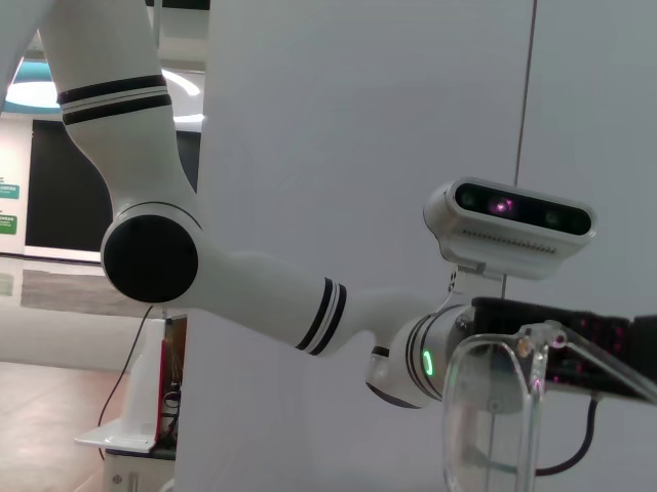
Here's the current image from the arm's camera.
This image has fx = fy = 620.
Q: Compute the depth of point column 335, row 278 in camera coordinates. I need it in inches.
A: 28.3 in
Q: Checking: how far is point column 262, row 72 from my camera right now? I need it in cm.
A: 71.1 cm
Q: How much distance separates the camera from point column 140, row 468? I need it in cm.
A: 179.7 cm
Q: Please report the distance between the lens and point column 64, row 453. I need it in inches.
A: 91.9 in
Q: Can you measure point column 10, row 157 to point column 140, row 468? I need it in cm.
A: 285.4 cm
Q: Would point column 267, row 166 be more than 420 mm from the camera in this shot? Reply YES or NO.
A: YES
